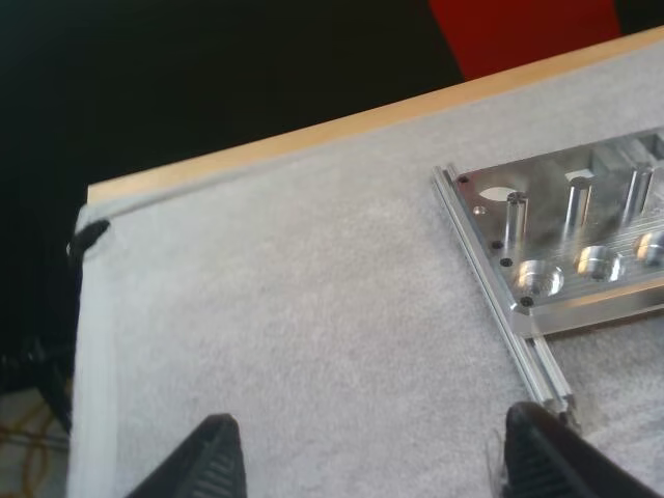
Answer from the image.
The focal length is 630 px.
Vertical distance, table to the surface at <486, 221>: 6 cm
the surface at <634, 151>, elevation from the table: 6 cm
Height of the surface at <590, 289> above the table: 6 cm
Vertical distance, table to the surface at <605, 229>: 6 cm
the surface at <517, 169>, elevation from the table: 6 cm
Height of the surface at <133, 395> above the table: 0 cm
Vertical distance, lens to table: 47 cm
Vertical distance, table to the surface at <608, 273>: 5 cm
